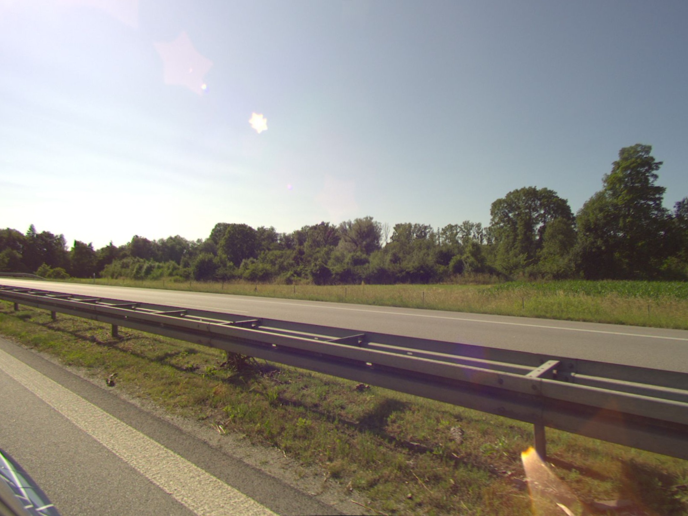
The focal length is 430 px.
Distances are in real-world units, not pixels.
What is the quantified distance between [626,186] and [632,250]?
25.4ft

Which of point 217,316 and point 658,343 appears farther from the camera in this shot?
point 217,316

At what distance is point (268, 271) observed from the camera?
240 feet

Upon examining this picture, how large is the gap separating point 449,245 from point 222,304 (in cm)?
4747

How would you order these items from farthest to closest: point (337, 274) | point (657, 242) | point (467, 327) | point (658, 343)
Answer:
point (337, 274)
point (657, 242)
point (467, 327)
point (658, 343)

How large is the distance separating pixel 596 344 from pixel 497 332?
221cm

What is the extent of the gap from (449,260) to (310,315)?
48.3 metres

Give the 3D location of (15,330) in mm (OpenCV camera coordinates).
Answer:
(-7349, 1577, 9712)

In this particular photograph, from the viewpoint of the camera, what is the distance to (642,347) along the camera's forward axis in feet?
27.7

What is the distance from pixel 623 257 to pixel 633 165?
10.2 m

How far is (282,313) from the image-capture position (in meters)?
14.7

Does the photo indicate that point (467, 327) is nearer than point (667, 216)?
Yes

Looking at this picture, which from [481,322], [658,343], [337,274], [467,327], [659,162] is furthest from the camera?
[337,274]

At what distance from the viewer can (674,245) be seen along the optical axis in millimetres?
46561

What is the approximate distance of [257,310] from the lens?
1596 cm

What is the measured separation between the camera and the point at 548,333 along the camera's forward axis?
10272 millimetres

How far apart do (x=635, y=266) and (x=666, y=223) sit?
5.61 meters

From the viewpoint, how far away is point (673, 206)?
4920 centimetres

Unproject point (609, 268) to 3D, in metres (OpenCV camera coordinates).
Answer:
(31.58, 1.18, 50.70)

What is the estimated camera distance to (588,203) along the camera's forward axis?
2107 inches

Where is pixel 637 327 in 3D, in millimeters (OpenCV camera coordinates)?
(8248, 1905, 11935)

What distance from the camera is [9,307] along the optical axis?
48.9 ft

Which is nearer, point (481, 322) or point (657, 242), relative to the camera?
point (481, 322)
